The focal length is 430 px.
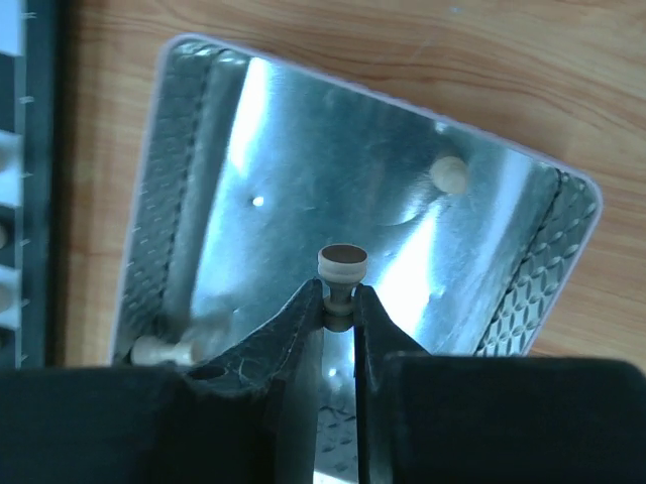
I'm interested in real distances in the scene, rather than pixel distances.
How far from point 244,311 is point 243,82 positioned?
0.388 ft

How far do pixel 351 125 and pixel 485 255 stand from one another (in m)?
0.091

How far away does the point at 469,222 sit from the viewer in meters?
0.205

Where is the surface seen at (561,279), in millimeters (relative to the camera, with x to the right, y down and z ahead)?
(95, 15, 165)

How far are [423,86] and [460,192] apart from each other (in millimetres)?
51

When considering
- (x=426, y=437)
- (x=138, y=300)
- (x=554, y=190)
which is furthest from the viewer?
(x=138, y=300)

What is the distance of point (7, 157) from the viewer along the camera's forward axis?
215 mm

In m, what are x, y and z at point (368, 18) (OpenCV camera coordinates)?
(0.020, -0.098, 0.187)

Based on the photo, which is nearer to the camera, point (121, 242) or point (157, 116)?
point (157, 116)

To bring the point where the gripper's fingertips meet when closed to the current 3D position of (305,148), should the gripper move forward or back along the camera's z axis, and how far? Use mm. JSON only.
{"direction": "forward", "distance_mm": 59}

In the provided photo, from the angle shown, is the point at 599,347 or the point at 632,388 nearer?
the point at 632,388

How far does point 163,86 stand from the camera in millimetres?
163

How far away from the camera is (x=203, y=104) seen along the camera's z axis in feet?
0.682

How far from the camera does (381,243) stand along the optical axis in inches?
8.52

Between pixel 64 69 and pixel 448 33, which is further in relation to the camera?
pixel 64 69

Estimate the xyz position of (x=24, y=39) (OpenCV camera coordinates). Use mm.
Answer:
(-128, -88, 196)

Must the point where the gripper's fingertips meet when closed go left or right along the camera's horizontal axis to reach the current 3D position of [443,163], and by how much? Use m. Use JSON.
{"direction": "right", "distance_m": 0.051}

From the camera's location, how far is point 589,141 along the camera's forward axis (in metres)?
0.187

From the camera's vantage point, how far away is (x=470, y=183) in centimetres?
19.9

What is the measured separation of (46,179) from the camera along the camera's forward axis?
8.48 inches

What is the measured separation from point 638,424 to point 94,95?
0.248m

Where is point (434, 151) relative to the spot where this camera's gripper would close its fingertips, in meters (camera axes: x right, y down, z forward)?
(0.046, -0.059, 0.048)

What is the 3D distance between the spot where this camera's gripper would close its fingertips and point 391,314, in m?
0.087

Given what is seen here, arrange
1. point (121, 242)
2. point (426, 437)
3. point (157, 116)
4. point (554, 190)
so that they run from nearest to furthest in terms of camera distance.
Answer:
point (426, 437), point (157, 116), point (554, 190), point (121, 242)

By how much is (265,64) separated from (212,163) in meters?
0.055

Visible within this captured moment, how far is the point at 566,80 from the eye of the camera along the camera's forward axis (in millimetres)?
181

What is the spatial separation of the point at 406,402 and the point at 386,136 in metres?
0.180
